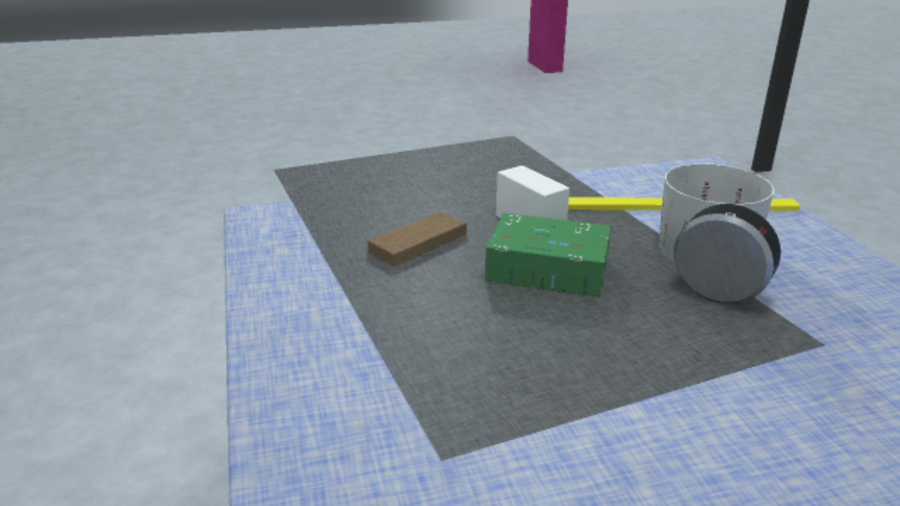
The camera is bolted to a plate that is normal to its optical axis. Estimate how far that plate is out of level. 62 deg
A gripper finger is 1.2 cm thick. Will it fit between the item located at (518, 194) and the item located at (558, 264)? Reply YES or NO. YES
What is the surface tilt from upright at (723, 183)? 3 deg
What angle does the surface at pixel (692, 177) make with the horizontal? 88 deg
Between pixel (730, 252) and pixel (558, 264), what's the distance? 14.6 cm
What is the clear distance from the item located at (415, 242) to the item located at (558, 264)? 4.2 cm
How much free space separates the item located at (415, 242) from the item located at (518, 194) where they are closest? 5.4 cm
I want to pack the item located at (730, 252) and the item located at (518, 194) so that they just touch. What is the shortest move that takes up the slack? 12.9 cm
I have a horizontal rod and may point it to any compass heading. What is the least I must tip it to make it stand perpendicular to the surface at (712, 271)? 0 deg
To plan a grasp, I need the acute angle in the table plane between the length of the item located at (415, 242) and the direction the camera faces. 46 deg
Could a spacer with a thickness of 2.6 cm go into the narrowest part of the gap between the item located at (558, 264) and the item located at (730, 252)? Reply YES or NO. YES
